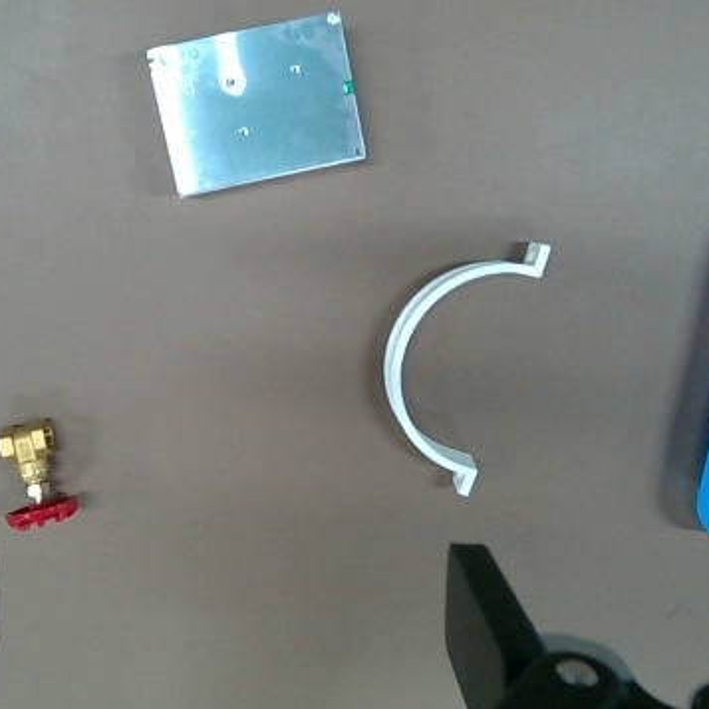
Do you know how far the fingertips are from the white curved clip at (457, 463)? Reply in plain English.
Approximately 44.9 cm.

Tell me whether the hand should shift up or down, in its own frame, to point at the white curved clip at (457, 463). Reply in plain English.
You'd move down.

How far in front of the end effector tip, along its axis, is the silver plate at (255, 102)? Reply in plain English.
Around 36.4 cm to go.

